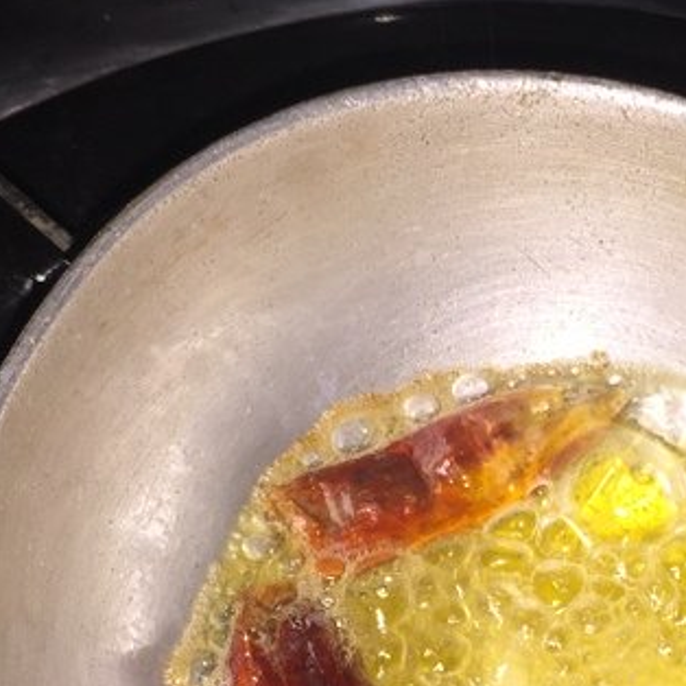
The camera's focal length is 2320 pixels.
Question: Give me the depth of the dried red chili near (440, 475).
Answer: 0.269 m

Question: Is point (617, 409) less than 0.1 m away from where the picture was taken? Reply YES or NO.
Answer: NO

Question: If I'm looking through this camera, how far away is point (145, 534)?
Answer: 0.265 m

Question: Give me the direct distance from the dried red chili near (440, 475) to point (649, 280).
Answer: 0.034 m

